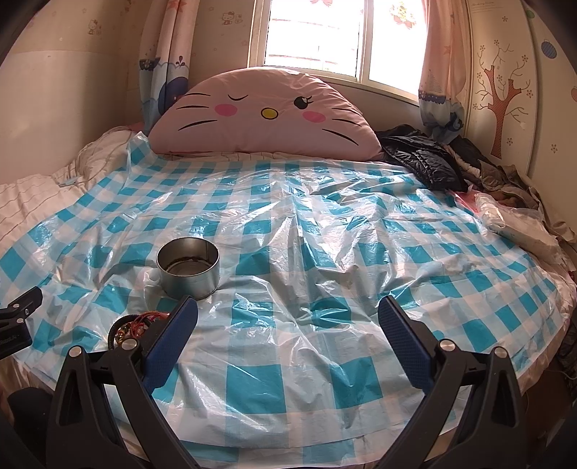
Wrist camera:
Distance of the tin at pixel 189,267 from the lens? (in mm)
348 mm.
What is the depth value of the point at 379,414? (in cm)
15.9 cm.
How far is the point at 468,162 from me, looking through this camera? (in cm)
91.5 cm.
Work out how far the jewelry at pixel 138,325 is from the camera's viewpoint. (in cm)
20.0 cm.
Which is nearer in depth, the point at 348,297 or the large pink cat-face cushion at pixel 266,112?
The point at 348,297.
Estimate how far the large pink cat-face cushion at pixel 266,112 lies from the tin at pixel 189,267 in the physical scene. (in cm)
78.1 cm.
